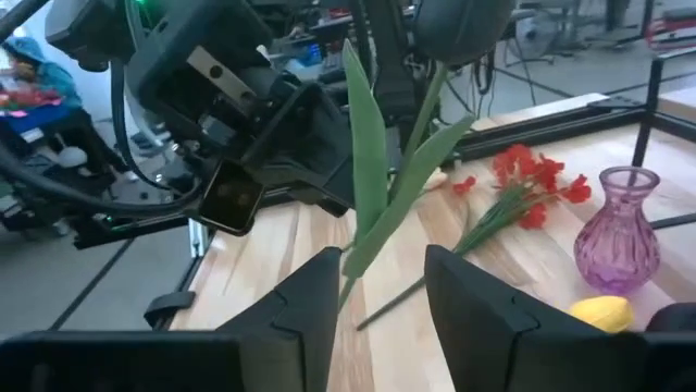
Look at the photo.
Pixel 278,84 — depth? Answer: I'd say 187 mm.
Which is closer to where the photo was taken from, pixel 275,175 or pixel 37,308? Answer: Pretty sure it's pixel 275,175.
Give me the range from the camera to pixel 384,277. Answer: 402 mm from the camera.
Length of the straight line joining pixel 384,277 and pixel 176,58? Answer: About 316 mm, straight-line.
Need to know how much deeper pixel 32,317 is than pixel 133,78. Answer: 1803 mm farther.
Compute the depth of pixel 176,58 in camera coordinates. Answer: Roughly 147 mm from the viewpoint.
